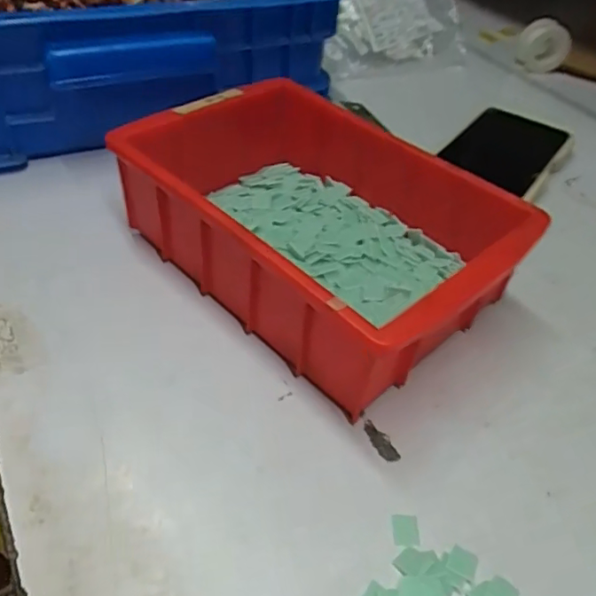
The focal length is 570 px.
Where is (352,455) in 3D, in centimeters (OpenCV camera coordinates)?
(2.4, 6.8, 24.7)

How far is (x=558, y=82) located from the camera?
0.565m

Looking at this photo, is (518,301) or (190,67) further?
(190,67)

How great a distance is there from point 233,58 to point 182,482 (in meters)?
0.286

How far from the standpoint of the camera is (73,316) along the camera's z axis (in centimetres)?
29.8

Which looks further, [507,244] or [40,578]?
[507,244]

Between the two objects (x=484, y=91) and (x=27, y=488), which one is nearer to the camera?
(x=27, y=488)

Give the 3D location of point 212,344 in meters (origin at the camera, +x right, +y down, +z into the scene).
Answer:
(-0.043, 0.023, 0.286)

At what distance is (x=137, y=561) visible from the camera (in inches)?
8.32

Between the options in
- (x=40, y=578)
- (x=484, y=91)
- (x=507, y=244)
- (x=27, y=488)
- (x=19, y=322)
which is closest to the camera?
(x=40, y=578)

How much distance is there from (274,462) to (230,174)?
0.204 meters

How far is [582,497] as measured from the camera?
244mm

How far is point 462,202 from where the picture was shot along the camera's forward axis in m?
0.305

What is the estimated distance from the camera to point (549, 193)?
403 mm

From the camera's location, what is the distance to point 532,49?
553 mm

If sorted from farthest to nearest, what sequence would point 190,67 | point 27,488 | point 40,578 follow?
point 190,67, point 27,488, point 40,578

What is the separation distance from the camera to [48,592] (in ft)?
0.654

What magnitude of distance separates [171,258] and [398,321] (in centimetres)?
15.4

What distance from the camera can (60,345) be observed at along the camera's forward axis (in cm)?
28.1

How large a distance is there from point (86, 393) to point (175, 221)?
9.5 centimetres

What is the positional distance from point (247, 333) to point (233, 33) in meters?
0.210

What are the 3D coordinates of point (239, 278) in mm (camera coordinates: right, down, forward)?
(-28, -9, 271)
